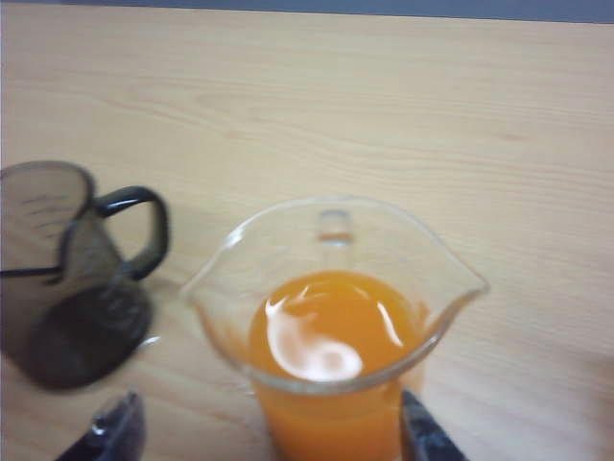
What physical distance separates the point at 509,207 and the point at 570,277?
4.4 centimetres

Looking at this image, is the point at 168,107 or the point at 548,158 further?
the point at 168,107

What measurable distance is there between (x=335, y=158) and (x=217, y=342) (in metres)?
0.13

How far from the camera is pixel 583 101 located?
27.0 cm

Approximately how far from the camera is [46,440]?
14.3cm

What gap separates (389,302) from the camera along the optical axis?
152mm

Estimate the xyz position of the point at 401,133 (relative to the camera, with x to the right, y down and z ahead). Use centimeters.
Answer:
(5.4, -5.8, 26.3)

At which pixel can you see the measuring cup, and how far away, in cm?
[336, 318], 14.6 cm

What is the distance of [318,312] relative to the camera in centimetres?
15.0

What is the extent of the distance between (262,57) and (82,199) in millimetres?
255

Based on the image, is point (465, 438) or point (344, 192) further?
point (344, 192)

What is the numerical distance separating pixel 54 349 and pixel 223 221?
3.75 inches

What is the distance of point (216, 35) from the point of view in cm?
42.2

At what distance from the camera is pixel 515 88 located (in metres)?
0.29

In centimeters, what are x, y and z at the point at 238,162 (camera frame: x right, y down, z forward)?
(-4.3, -3.9, 25.6)

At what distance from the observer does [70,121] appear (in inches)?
12.41

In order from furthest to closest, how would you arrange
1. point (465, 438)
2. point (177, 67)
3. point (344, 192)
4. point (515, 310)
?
point (177, 67), point (344, 192), point (515, 310), point (465, 438)

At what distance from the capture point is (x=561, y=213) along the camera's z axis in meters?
0.20
